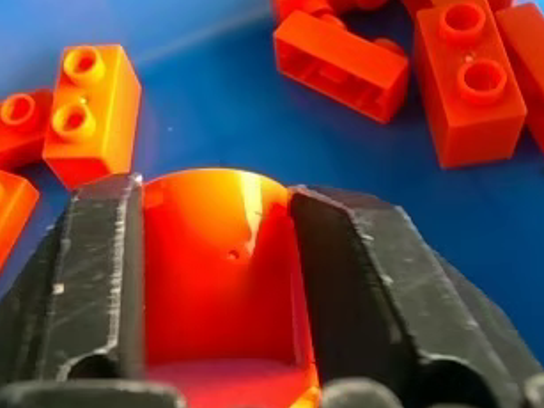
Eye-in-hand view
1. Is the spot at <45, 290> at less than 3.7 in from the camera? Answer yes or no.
yes
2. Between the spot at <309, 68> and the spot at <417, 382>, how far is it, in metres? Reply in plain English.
The vector from the spot at <417, 382> to the spot at <309, 68> has a length of 0.113 m.
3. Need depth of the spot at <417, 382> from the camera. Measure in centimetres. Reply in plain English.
Seen from the camera, the spot at <417, 382> lies at a depth of 6.5 cm.
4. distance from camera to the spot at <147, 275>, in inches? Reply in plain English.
The spot at <147, 275> lies at roughly 4.1 in from the camera.
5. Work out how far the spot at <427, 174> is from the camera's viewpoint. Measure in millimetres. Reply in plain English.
Seen from the camera, the spot at <427, 174> lies at a depth of 156 mm.
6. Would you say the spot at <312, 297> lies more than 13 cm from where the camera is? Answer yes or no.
no
